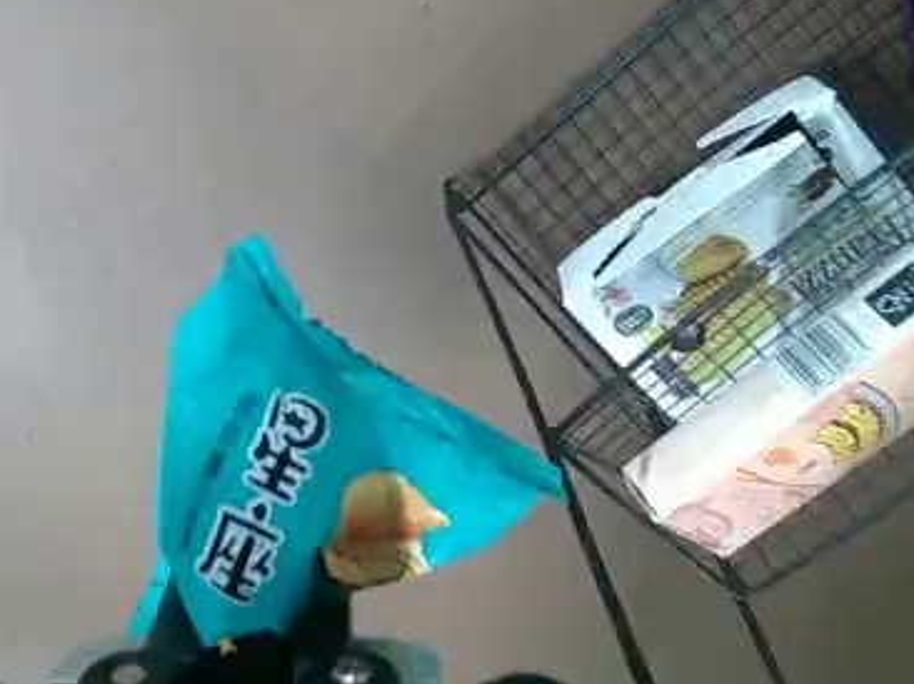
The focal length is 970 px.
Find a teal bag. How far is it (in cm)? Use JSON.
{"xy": [303, 448], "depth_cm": 12.6}
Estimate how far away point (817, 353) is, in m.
0.33
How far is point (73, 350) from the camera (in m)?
0.58
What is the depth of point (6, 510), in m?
0.62
